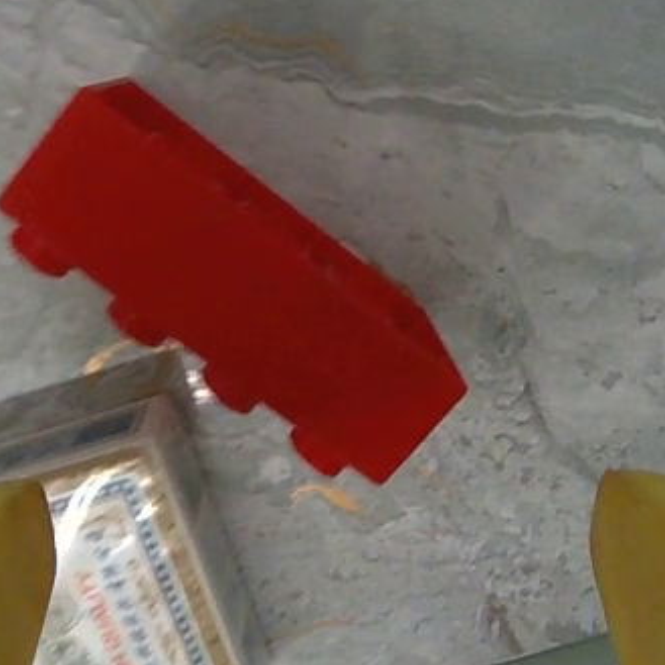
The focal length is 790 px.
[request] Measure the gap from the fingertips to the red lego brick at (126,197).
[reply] Roughly 4.5 cm.
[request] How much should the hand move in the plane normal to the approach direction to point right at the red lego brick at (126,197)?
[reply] Left by 2.5 cm; up by 3.2 cm.
